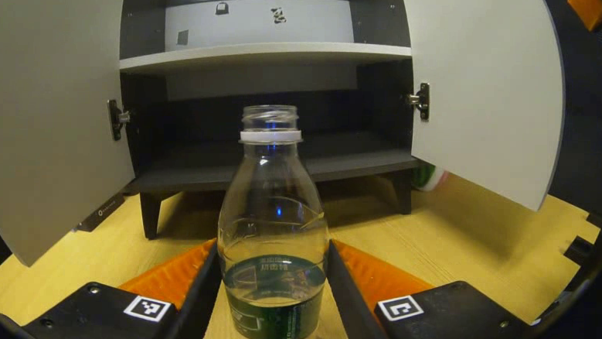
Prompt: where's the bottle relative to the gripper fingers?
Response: The bottle is between the two orange and black gripper fingers.

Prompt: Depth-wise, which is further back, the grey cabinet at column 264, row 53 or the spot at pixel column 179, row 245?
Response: the spot at pixel column 179, row 245

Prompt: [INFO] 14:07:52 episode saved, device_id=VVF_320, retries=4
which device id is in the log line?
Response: VVF_320

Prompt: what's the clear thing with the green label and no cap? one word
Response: Bottle

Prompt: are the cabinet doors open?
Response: Yes, both are open

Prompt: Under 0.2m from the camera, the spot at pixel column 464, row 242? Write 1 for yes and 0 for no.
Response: 0

